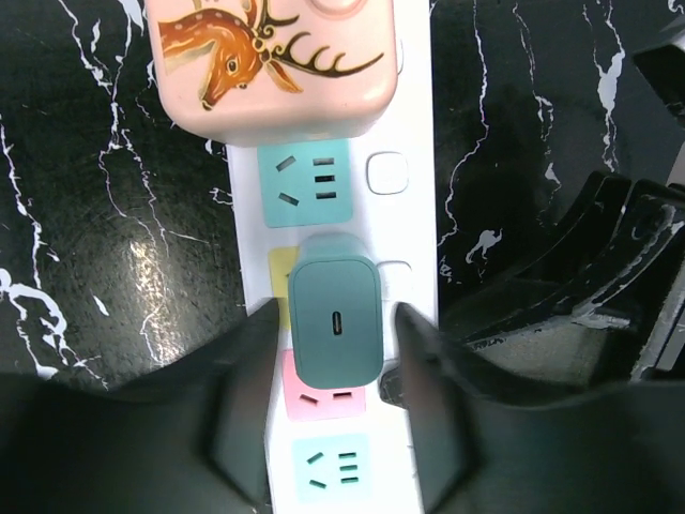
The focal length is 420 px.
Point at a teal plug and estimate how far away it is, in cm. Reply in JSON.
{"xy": [334, 283], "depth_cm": 12.3}
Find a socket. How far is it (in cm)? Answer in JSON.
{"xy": [305, 177], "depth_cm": 15.8}
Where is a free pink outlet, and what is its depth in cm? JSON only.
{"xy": [307, 404], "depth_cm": 17.8}
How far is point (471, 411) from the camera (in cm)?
6.5
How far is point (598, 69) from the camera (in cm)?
20.6
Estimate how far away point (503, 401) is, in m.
0.066
